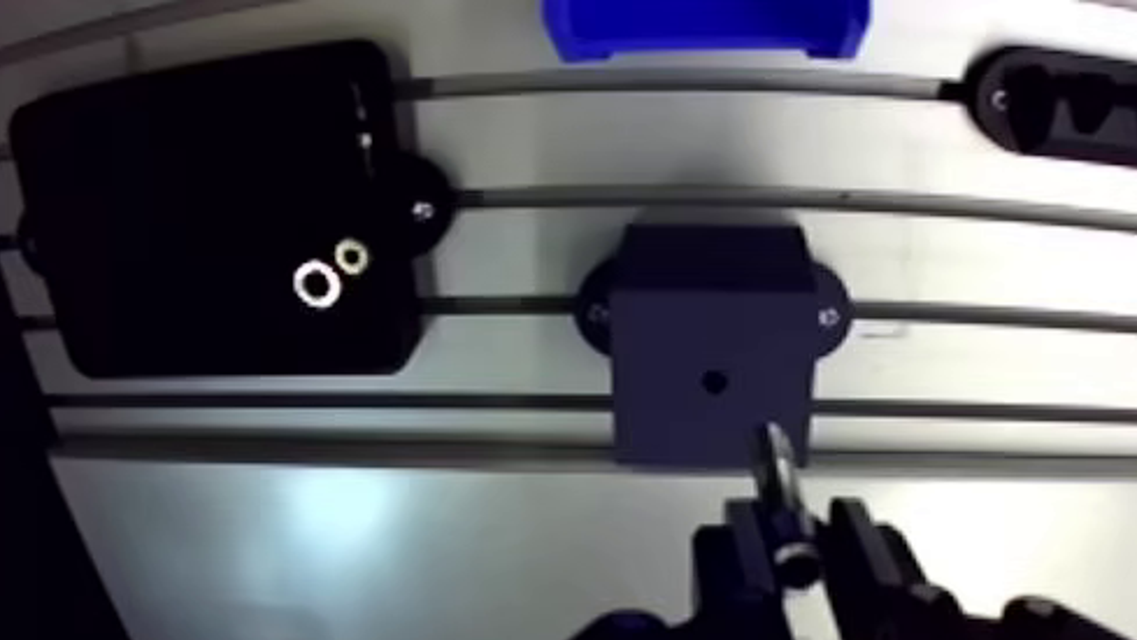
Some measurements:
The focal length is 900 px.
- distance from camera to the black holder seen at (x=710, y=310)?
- 31.1 centimeters.
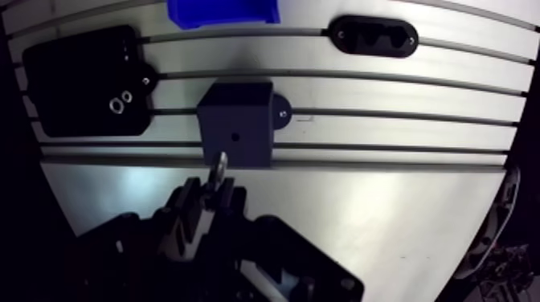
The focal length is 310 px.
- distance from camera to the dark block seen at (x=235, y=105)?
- 30.7 centimeters.
